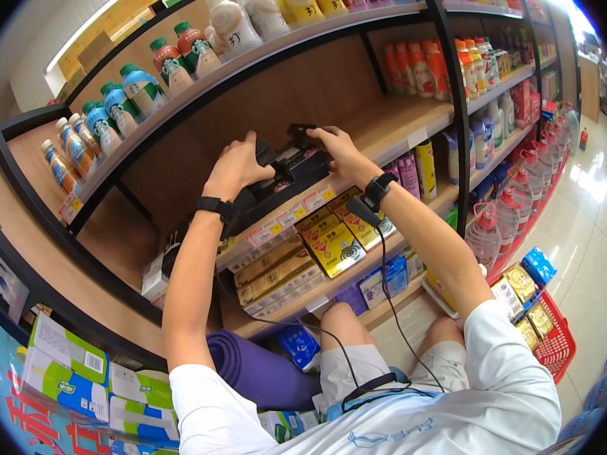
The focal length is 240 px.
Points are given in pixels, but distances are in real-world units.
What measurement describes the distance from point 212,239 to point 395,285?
2.475ft

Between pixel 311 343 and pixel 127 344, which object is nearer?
pixel 127 344

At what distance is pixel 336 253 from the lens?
0.740 meters

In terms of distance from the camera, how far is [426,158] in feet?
2.157

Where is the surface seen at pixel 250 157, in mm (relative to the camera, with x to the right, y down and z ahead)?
(-98, -129, 412)

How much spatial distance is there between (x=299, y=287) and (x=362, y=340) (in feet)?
0.906

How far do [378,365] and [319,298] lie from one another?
29.5cm

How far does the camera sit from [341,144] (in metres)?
0.425

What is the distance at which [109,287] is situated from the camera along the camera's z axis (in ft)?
1.478

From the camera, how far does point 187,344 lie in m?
0.266

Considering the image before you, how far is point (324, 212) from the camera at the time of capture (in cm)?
85.6

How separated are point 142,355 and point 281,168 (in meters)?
0.591

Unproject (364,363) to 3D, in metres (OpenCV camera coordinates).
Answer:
(0.185, 0.409, 0.601)

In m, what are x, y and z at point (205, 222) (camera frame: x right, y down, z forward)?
(-0.151, -0.008, 0.341)

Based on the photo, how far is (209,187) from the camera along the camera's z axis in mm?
367

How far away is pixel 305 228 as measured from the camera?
854 millimetres

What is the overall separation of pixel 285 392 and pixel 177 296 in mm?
526

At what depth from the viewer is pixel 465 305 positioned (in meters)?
0.258

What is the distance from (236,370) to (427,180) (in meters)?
0.806
